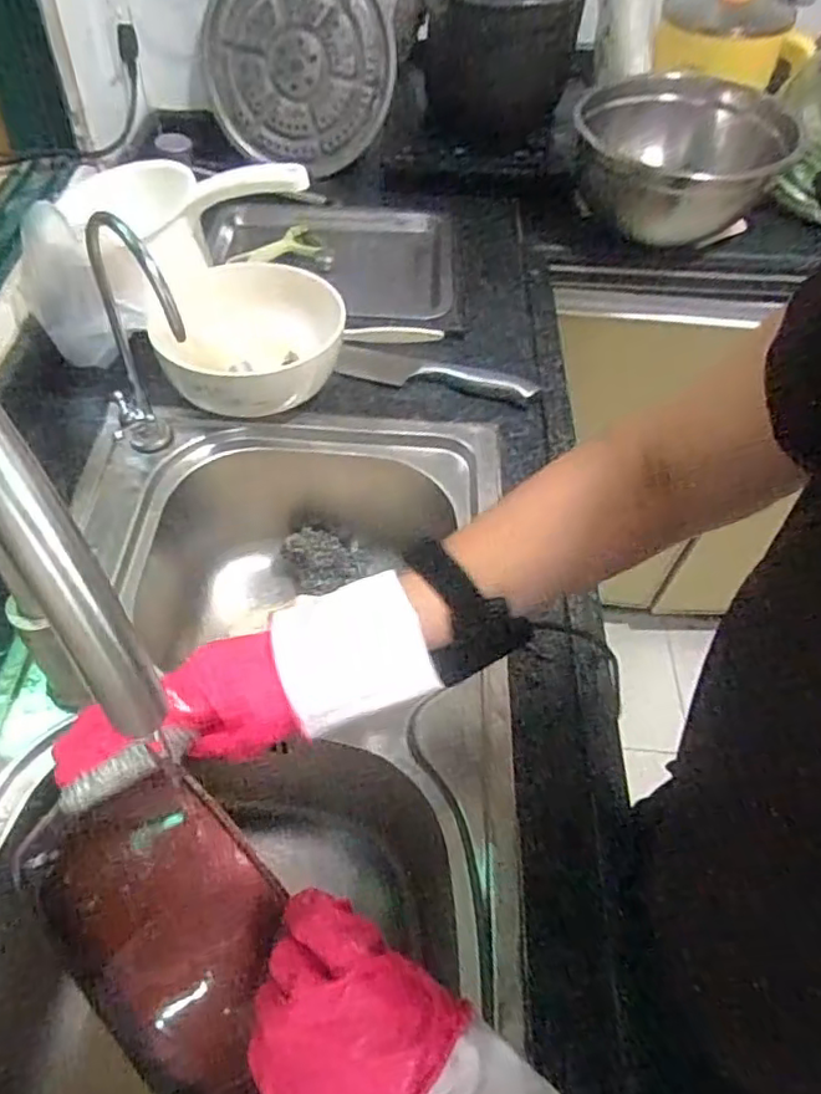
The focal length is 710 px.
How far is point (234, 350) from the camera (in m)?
0.651
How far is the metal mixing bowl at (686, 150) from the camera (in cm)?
83.8
